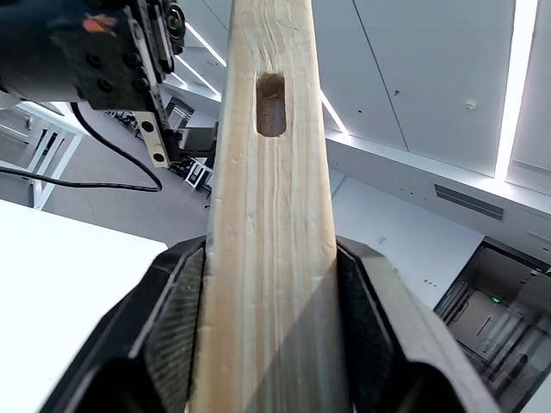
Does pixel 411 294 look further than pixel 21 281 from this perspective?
No

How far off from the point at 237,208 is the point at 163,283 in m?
0.034

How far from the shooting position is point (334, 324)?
7.2 centimetres

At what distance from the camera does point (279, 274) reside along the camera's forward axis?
0.078 m

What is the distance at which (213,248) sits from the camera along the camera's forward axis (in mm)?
82

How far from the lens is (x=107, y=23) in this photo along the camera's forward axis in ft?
0.318

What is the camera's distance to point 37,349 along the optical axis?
329 mm

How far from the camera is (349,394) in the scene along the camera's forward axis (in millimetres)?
67

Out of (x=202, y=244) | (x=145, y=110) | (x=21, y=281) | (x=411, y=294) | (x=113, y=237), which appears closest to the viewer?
(x=411, y=294)

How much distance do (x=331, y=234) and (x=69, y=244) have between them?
666 millimetres

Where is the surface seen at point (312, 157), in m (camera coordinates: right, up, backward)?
(0.014, 0.023, -0.094)

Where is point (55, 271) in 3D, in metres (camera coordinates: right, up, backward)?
(-0.394, -0.088, -0.470)

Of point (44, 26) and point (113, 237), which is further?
point (113, 237)

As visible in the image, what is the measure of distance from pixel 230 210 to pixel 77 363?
5.3 cm

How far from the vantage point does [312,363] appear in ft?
0.227

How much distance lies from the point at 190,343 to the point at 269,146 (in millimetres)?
69

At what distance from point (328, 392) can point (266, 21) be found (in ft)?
0.468

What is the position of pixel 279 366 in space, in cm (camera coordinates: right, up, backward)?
(0.1, -3.8, -6.9)

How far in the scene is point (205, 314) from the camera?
7.5 centimetres

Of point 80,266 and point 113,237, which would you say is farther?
point 113,237

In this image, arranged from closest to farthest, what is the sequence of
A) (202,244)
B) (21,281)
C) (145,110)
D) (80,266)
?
(202,244)
(145,110)
(21,281)
(80,266)

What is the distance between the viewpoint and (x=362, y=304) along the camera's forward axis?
0.063 m

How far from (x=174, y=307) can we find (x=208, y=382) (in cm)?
2.3
